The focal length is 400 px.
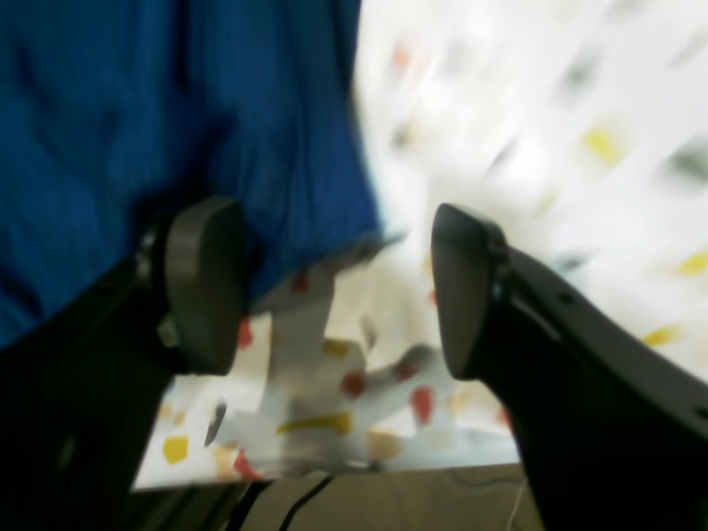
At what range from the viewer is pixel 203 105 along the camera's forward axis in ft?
0.429

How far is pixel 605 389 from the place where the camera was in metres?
0.061

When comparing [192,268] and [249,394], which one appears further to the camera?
[249,394]

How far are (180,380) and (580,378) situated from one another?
14.3 cm

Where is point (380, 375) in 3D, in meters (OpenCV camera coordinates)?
(0.009, 0.039, 0.143)

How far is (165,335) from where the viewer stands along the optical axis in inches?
3.37

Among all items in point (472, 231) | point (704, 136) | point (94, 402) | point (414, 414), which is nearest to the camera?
point (94, 402)

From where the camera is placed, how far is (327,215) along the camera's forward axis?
12.5 cm

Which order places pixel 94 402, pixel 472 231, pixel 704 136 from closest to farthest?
pixel 94 402 → pixel 472 231 → pixel 704 136

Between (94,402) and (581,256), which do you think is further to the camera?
(581,256)

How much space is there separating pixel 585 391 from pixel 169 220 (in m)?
0.084

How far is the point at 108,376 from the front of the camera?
0.069 m

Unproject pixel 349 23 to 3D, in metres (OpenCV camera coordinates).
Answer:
(-0.001, -0.073, 0.123)

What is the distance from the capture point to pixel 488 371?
90 millimetres

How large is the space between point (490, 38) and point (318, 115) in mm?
54

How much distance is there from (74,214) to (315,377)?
11.3 centimetres

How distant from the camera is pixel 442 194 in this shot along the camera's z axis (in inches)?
5.04

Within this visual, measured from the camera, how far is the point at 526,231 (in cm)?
12.5

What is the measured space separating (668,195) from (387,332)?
9.0cm

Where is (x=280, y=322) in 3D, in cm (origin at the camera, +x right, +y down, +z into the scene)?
(-2.7, 2.1, 14.8)

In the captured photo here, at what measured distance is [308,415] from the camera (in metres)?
0.150

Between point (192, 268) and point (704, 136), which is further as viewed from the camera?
point (704, 136)

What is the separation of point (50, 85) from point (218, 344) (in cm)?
13.0
